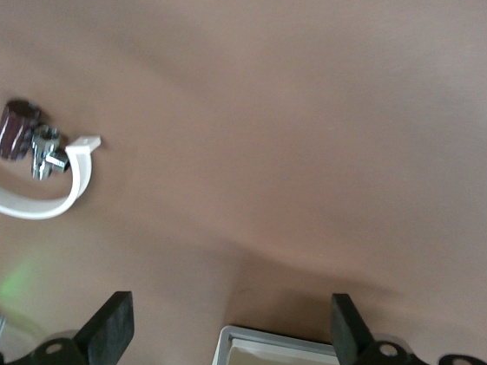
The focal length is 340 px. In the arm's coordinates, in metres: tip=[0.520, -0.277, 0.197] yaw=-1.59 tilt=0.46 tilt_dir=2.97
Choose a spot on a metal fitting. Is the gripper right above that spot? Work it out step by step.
Metal fitting: at (47, 151)
Going straight down, the gripper lands at: (256, 140)
Offset right in the image ≈ -0.217 m
Offset up in the image ≈ -0.008 m
Image right, in the arm's axes = (cos(yaw), sin(yaw)) = (cos(-1.59), sin(-1.59)) = (-0.019, -1.000)
Image up, in the arm's axes = (-sin(yaw), cos(yaw)) = (1.000, -0.019)
Move = offset right * image right + offset up * image up = -0.217 * (-0.019, -1.000) + (-0.008) * (1.000, -0.019) = (-0.004, 0.217) m
Goal = tip + move = (0.520, -0.277) + (-0.004, 0.217) = (0.516, -0.060) m
Distance to move = sqrt((-0.004)^2 + 0.217^2) = 0.217 m
Lined up (within 0.02 m)? 0.217 >= 0.02, so no
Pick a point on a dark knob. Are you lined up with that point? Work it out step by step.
Dark knob: at (14, 130)
Going straight down, the gripper lands at: (256, 140)
Offset right in the image ≈ -0.234 m
Offset up in the image ≈ 0.019 m
Image right, in the arm's axes = (cos(yaw), sin(yaw)) = (cos(-1.59), sin(-1.59)) = (-0.019, -1.000)
Image up, in the arm's axes = (-sin(yaw), cos(yaw)) = (1.000, -0.019)
Move = offset right * image right + offset up * image up = -0.234 * (-0.019, -1.000) + 0.019 * (1.000, -0.019) = (0.023, 0.234) m
Goal = tip + move = (0.520, -0.277) + (0.023, 0.234) = (0.543, -0.043) m
Distance to move = sqrt(0.023^2 + 0.234^2) = 0.235 m
Lined up (within 0.02 m)? 0.235 >= 0.02, so no
